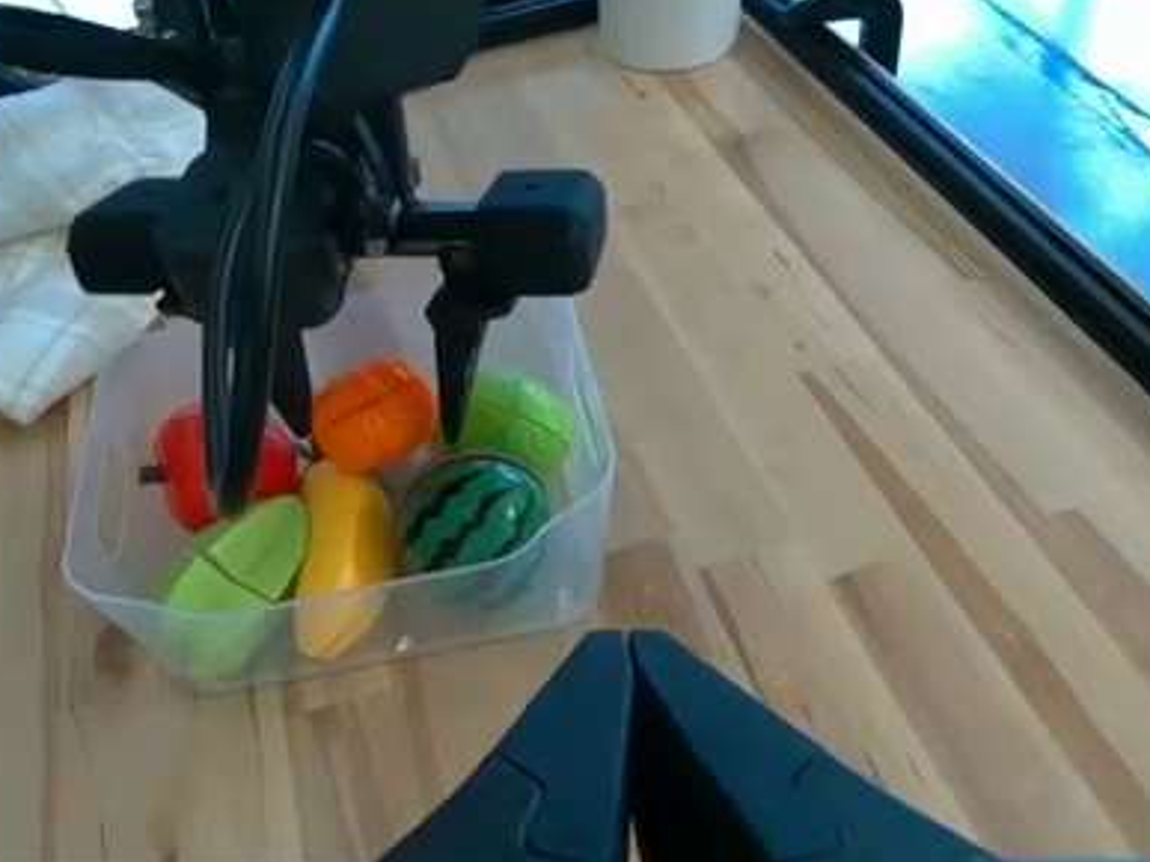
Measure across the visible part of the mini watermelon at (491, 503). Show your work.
Real span ≈ 5.8 cm
Opposite edges: (403, 520), (546, 494)
Apparent span = √((546 - 403)² + (520 - 494)²) = 145 px
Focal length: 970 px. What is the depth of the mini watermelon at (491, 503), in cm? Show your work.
Distance = focal length · real span / apparent span = 970 · 5.8 / 145 = 38.8 cm
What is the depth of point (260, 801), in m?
0.356
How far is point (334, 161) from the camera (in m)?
0.280
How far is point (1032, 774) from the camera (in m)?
0.336
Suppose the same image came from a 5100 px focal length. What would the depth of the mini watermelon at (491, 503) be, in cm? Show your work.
Distance = focal length · real span / apparent span = 5100 · 5.8 / 145 = 204.0 cm
